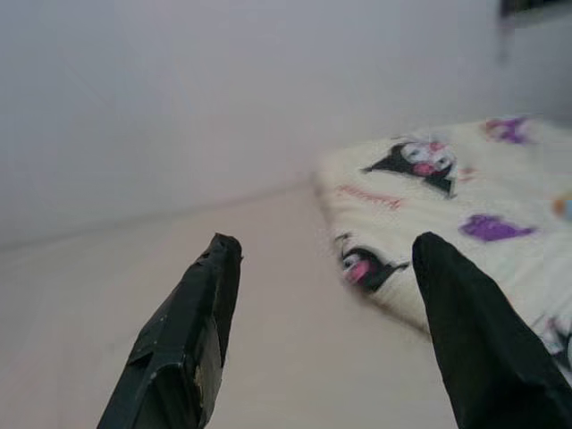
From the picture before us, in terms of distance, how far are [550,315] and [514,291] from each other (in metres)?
0.049

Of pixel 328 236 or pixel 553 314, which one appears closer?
pixel 553 314

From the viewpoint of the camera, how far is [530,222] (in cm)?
66.0

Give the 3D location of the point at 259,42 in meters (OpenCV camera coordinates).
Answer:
(-0.072, -0.414, 0.872)

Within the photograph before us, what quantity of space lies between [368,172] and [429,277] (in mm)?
800

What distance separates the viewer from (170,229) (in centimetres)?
95.7

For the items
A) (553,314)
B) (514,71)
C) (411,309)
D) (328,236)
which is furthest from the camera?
(514,71)

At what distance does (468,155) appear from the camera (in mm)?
885

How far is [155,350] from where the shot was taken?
0.064m

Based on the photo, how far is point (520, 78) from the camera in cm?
100.0

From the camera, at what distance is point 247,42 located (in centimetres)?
86.8

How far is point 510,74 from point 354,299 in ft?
2.629

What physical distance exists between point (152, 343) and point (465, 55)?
1100 mm

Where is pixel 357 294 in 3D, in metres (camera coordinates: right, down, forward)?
(0.120, 0.141, 0.655)

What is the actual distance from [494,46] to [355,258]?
0.731m

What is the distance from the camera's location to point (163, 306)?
7.5cm

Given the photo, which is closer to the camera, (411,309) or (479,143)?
(411,309)

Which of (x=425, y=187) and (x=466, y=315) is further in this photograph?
(x=425, y=187)

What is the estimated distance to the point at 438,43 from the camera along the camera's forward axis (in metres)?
0.926

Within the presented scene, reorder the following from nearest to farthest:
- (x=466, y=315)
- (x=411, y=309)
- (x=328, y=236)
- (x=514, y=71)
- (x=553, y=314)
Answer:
(x=466, y=315), (x=553, y=314), (x=411, y=309), (x=328, y=236), (x=514, y=71)

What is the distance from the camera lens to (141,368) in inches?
2.49

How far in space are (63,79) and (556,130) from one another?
119.4 centimetres

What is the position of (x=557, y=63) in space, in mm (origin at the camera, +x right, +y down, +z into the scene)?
(728, -416, 993)
